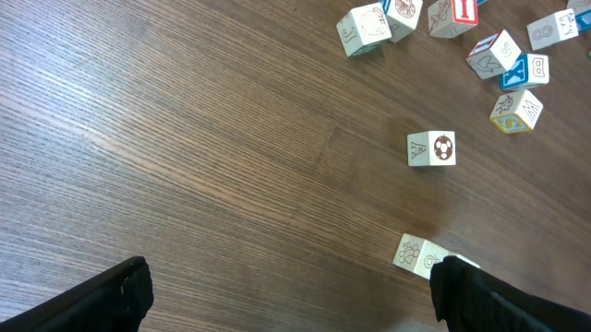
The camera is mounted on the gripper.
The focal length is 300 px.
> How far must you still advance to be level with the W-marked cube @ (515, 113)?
21.8 centimeters
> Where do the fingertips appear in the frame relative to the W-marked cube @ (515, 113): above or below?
below
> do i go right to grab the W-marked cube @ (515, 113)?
yes
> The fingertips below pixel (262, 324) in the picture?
no
